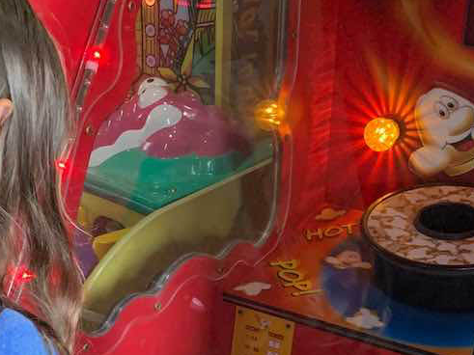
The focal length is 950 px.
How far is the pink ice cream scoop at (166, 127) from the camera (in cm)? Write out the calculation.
Edges: (89, 155), (244, 140)
Physical size ≈ 25.4 cm
Apparent size = √((244 - 89)² + (155 - 140)²) = 156 px
Distance from the camera = focal length · physical size / apparent size = 950 · 25.4 / 156 = 154.7 cm
